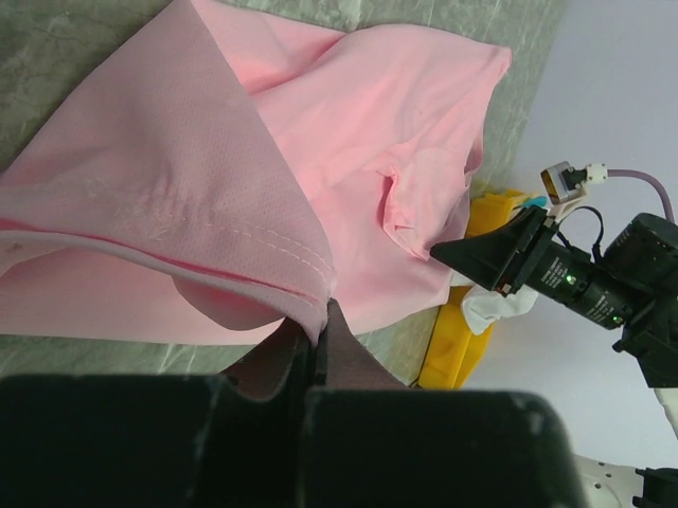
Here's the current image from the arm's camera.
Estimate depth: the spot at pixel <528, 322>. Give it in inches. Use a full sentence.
The spot at pixel <528, 322> has a depth from the camera of 33.7 in.
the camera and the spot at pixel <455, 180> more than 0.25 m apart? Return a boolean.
true
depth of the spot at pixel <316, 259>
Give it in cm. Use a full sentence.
The estimated depth of the spot at pixel <316, 259> from the camera is 13.6 cm.
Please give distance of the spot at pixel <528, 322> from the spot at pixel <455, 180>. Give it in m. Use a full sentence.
The 3D distance between the spot at pixel <528, 322> and the spot at pixel <455, 180> comes to 0.521 m.
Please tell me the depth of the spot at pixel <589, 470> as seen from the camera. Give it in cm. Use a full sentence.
The distance from the camera to the spot at pixel <589, 470> is 53.9 cm.
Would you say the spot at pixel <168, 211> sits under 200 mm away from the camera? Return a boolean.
true
